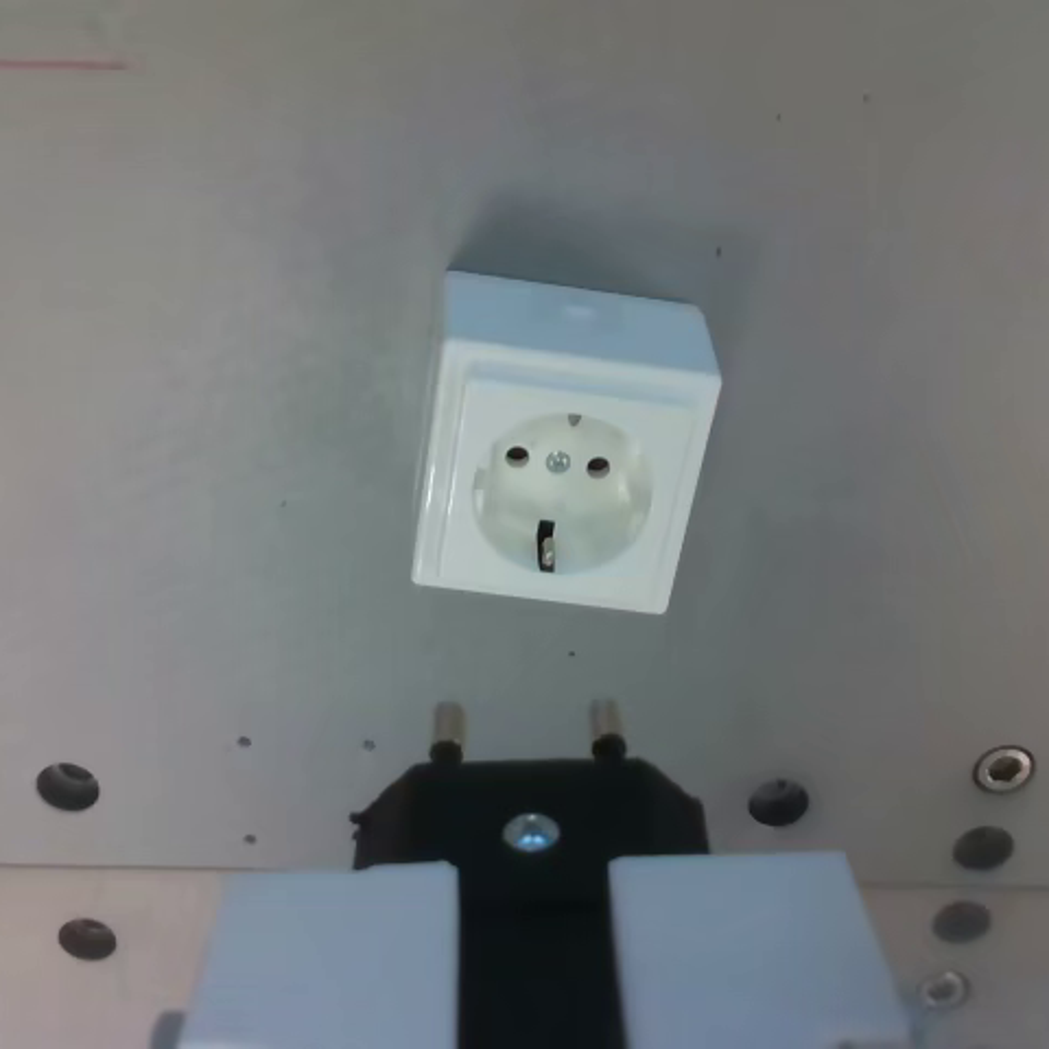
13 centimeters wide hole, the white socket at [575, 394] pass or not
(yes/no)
yes
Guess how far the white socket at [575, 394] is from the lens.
Looking through the camera, the white socket at [575, 394] is about 283 millimeters away.
